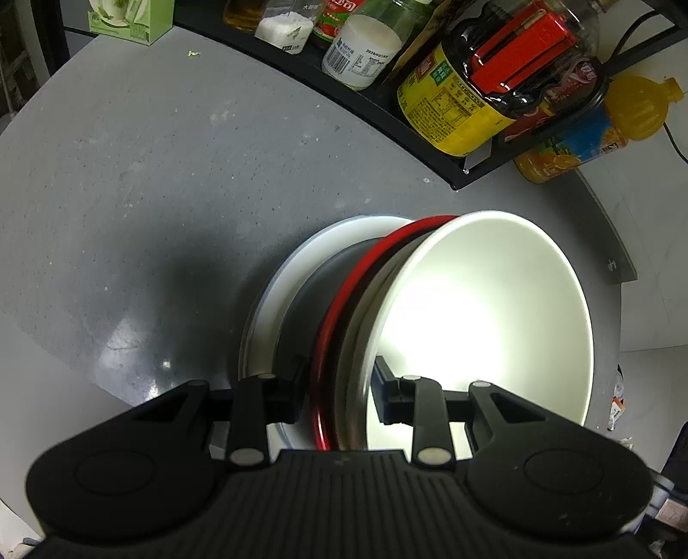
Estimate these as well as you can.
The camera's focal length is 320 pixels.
> Tell me which of the nested bowls near <494, 310> and point <352, 504> is more distant from the lens. (Use "N/A" if it's out of view.)
The nested bowls near <494, 310>
> Please tell me the depth of point <606, 252> as seen from the camera. Use cm.
49.6 cm
> Which is closer to where the photo was taken from, point <483, 429> or point <539, 91>?
Point <483, 429>
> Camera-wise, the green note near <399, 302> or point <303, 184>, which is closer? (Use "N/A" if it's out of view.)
N/A
